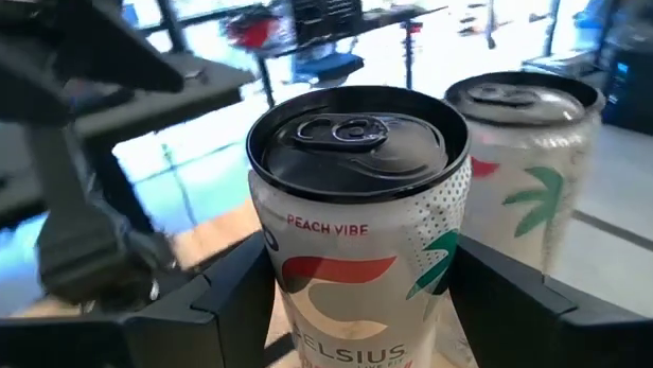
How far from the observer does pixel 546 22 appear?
3.27m

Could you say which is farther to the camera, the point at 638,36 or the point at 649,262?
the point at 638,36

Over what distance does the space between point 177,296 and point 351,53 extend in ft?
9.88

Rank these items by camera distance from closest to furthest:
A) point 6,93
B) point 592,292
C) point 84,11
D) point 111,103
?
point 6,93 < point 84,11 < point 111,103 < point 592,292

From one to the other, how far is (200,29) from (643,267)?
121.30 inches

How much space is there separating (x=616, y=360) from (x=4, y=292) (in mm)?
2366

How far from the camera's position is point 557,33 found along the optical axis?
10.565 ft

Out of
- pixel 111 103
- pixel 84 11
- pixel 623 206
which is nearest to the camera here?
pixel 84 11

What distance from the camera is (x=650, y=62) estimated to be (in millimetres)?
1993

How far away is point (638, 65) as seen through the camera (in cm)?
203.9

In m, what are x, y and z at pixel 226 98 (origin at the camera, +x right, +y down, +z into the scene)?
(-0.229, -0.197, 0.794)

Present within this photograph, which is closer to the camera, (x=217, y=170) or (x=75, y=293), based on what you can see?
(x=75, y=293)

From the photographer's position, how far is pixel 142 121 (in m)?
0.70

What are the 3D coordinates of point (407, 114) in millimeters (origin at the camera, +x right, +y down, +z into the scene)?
(22, -19, 93)

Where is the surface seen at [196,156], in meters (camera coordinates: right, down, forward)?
(-1.048, -0.223, 2.803)

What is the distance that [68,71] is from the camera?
18.4 cm

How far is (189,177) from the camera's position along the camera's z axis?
2512 millimetres

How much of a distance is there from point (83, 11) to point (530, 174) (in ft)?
0.70

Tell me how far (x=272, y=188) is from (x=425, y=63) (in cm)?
373.7

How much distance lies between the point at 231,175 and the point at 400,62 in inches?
77.27

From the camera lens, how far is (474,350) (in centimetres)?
8.7

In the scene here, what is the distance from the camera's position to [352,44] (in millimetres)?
2954
